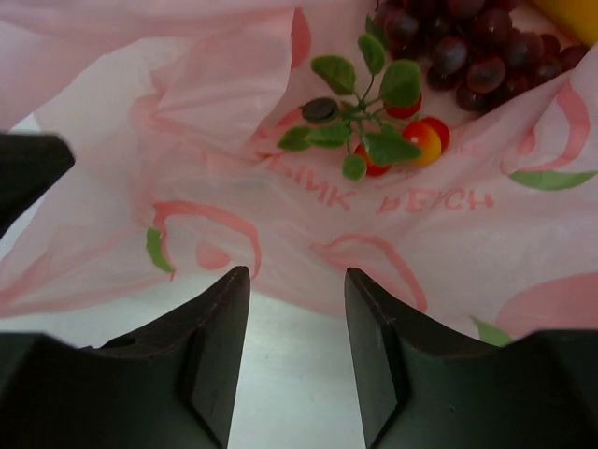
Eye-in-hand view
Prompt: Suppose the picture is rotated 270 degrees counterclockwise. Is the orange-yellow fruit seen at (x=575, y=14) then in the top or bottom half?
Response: bottom

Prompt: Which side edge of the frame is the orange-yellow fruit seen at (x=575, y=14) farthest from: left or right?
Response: left

